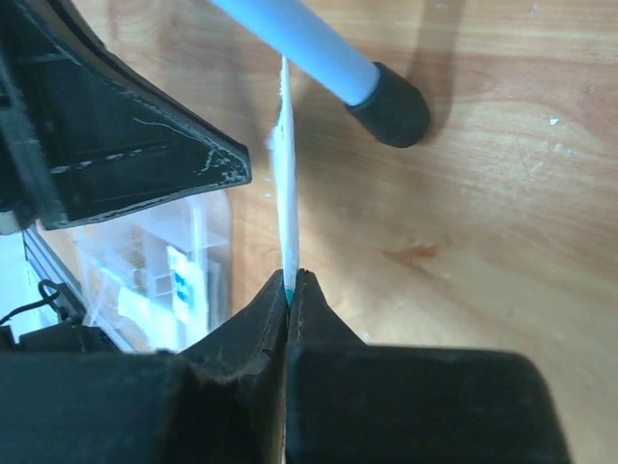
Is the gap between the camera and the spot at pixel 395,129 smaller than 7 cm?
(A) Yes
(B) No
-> B
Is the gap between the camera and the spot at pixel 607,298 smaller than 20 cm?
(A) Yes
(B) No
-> A
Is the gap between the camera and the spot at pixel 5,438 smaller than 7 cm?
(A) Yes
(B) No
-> A
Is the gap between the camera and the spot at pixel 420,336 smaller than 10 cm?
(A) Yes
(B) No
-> B
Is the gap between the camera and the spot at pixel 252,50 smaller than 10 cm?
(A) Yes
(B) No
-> B
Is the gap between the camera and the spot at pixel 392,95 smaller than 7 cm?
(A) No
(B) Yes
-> A
